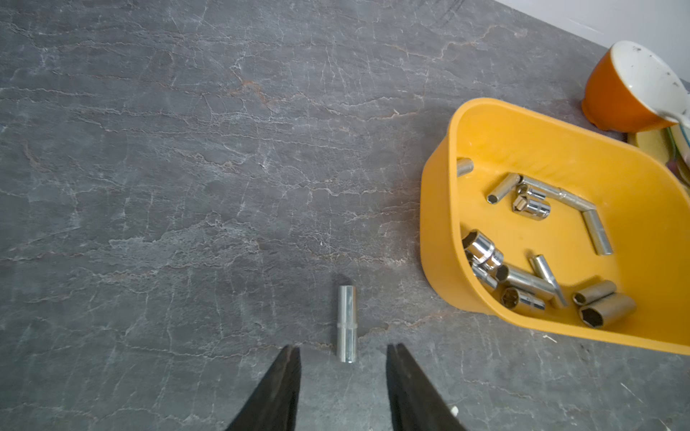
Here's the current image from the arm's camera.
Q1. Would you say the long socket is less than 2 in from the gripper's fingertips?
A1. no

